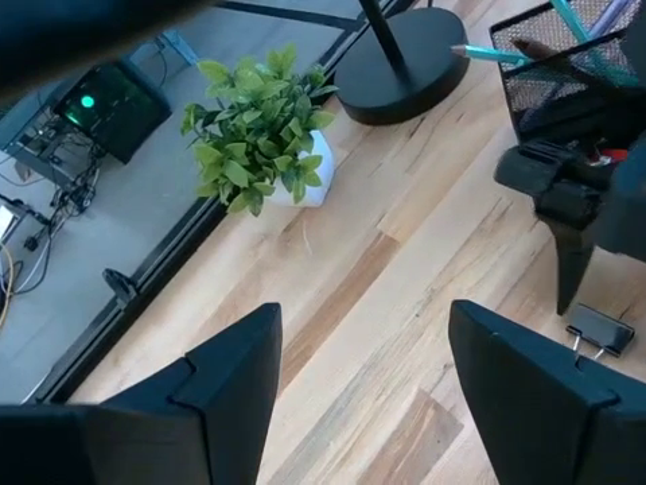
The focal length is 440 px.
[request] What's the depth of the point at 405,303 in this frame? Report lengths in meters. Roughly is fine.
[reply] Somewhere near 0.36 meters.
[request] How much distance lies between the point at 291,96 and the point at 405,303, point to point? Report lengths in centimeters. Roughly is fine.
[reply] Around 20 centimeters.
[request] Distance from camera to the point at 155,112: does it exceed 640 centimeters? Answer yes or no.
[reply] no
